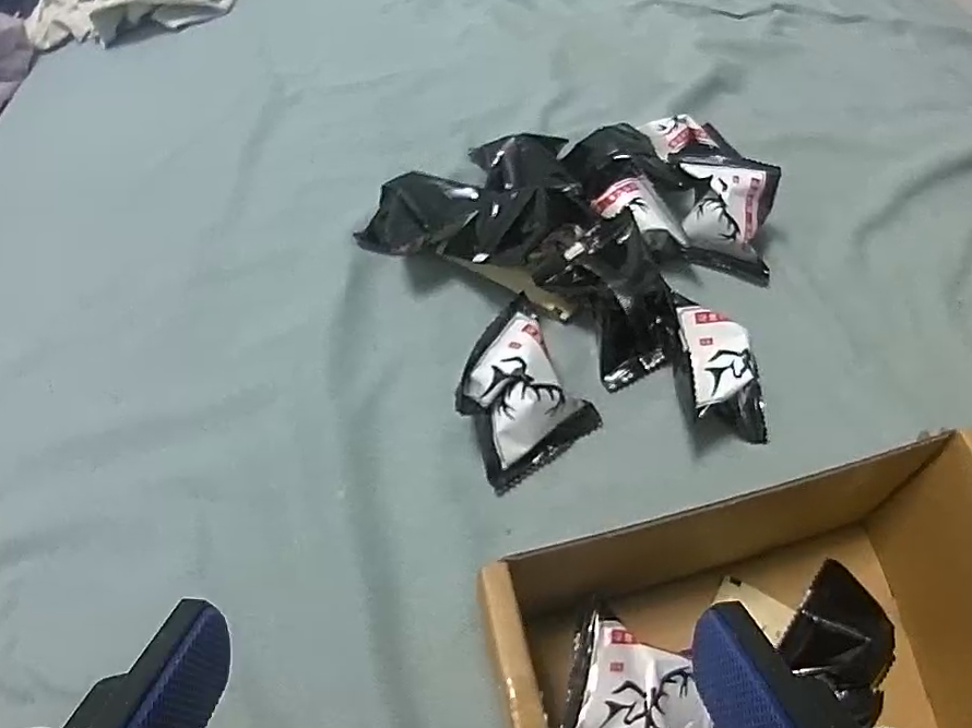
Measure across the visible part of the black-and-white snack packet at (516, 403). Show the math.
Real size ≈ 5.6 cm
Edge pixels: (478, 341), (551, 459)
Size in pixels = √((551 - 478)² + (459 - 341)²) = 139 px
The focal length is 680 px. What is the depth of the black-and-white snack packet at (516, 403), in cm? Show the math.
Distance = focal length × real size / size in pixels = 680 × 5.6 / 139 = 27.4 cm
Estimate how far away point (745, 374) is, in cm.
24.6
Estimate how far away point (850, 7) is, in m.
0.460
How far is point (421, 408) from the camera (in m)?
0.289
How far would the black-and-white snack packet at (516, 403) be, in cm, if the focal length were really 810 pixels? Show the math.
Distance = focal length × real size / size in pixels = 810 × 5.6 / 139 = 32.6 cm
